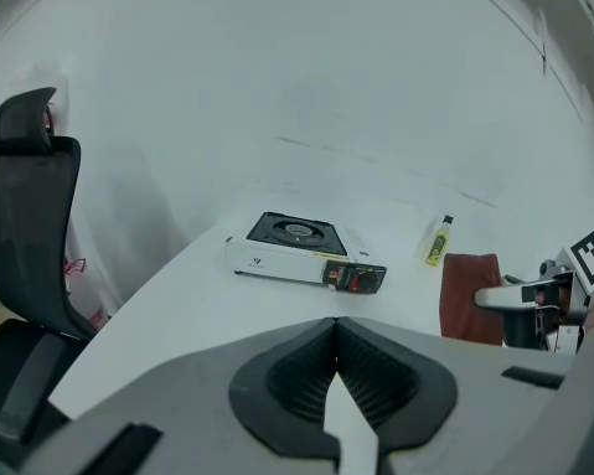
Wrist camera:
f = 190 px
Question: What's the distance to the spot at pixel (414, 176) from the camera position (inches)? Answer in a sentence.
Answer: The depth of the spot at pixel (414, 176) is 22.3 inches.

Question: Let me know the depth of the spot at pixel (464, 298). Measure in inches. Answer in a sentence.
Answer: The distance from the camera to the spot at pixel (464, 298) is 7.0 inches.

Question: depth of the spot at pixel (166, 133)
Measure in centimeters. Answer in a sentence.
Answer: Measured from the camera, the spot at pixel (166, 133) is 54.0 centimeters away.

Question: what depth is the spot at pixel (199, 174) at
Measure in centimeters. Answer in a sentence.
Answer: The spot at pixel (199, 174) has a depth from the camera of 59.2 centimeters.

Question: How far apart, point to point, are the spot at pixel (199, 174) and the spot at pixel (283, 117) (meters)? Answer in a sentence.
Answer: A string stretched from the spot at pixel (199, 174) to the spot at pixel (283, 117) would measure 0.332 meters.

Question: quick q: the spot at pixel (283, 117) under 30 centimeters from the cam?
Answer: No

